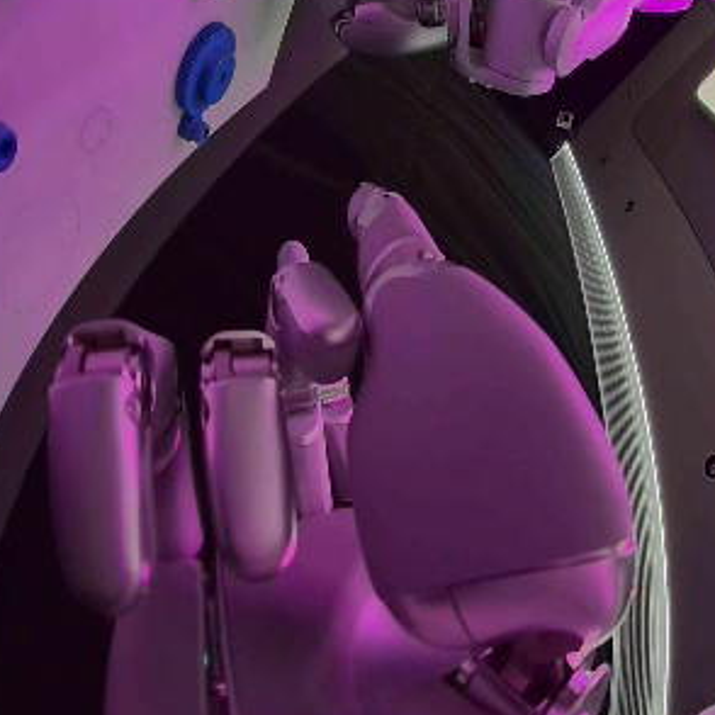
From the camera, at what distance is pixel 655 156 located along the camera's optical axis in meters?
1.392

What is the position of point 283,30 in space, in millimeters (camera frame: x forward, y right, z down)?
(280, -88, -282)

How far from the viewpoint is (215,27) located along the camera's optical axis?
17.0 cm

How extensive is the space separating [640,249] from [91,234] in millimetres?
2215

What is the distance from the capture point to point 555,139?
2.226 metres

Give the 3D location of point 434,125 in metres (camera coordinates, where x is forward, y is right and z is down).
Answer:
(1.408, 0.370, -0.912)

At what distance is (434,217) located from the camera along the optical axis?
3.626 ft

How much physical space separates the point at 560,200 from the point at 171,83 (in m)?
2.748

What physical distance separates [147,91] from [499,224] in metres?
1.519

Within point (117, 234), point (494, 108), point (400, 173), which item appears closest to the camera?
point (117, 234)

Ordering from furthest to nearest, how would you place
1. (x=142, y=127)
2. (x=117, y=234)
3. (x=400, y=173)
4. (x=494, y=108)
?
1. (x=494, y=108)
2. (x=400, y=173)
3. (x=117, y=234)
4. (x=142, y=127)

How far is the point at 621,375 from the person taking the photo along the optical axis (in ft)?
4.310

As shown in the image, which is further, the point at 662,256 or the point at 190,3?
the point at 662,256

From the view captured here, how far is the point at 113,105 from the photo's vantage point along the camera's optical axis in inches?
5.26

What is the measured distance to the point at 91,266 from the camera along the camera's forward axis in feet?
0.638

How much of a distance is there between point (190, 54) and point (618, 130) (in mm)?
2890

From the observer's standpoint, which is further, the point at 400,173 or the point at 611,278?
the point at 611,278

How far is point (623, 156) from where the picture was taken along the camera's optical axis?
1644mm

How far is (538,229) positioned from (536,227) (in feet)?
0.067

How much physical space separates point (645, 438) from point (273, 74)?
1674 millimetres

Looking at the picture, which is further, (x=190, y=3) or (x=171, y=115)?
(x=171, y=115)

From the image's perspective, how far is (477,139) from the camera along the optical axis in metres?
1.673

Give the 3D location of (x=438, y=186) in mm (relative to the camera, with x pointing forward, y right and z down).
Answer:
(1203, 323, -548)
